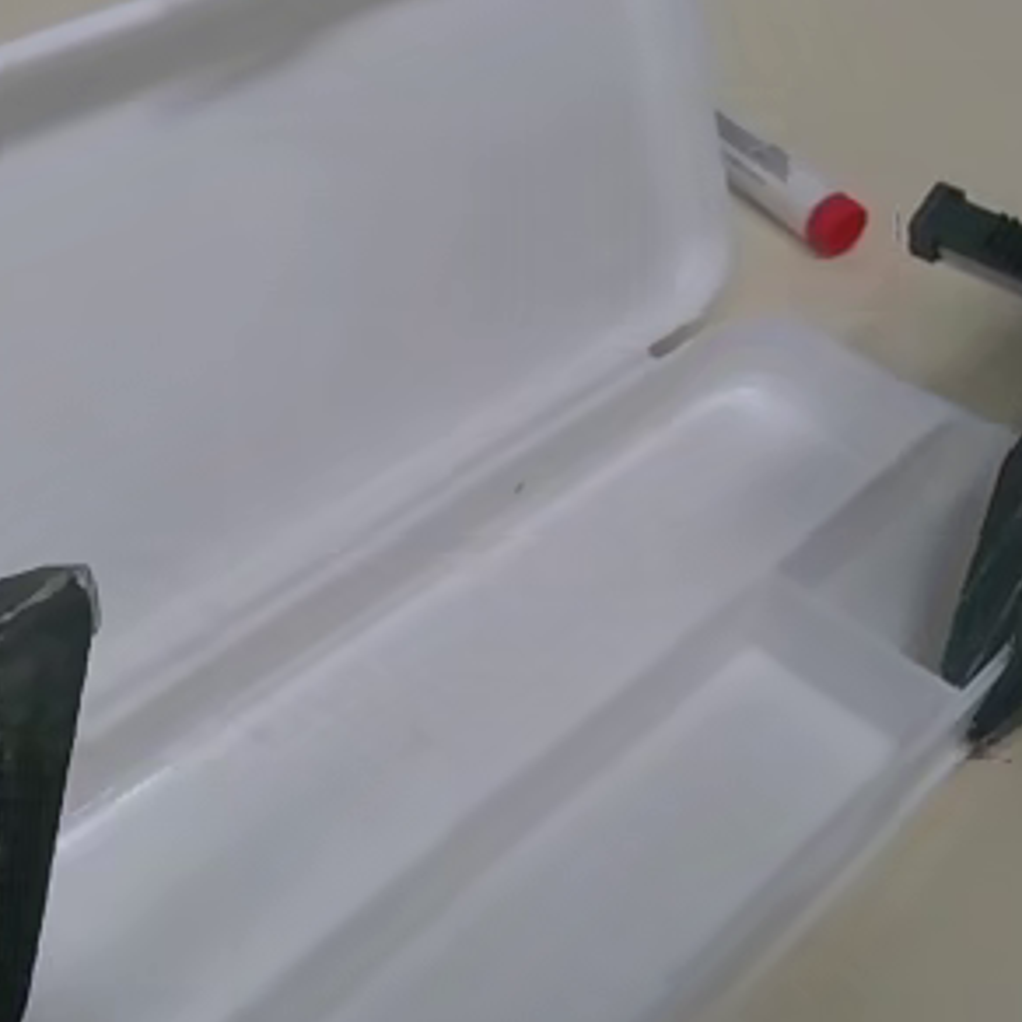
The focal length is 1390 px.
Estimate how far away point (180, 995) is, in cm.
19.4
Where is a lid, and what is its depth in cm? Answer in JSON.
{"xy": [113, 197], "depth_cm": 21.2}
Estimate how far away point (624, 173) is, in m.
0.29
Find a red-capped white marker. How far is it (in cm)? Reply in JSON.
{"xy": [820, 215], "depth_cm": 32.3}
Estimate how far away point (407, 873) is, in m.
0.21
